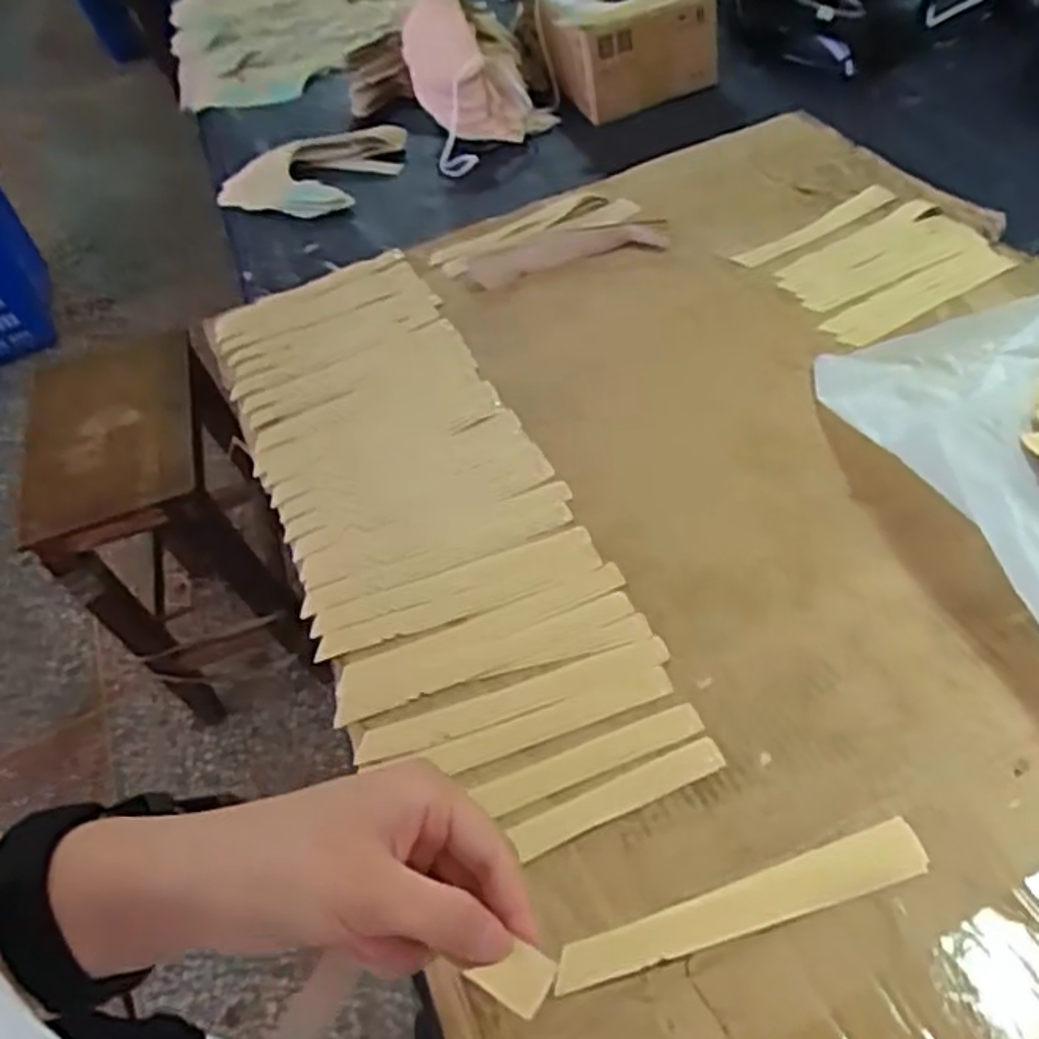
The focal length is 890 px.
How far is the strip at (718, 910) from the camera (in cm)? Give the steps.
Endpoints: (553, 985), (919, 842)
True size ≈ 18.2 cm
Apparent size = √((919 - 553)² + (985 - 842)²) = 393 px
Distance from the camera = focal length · true size / apparent size = 890 · 18.2 / 393 = 41.2 cm
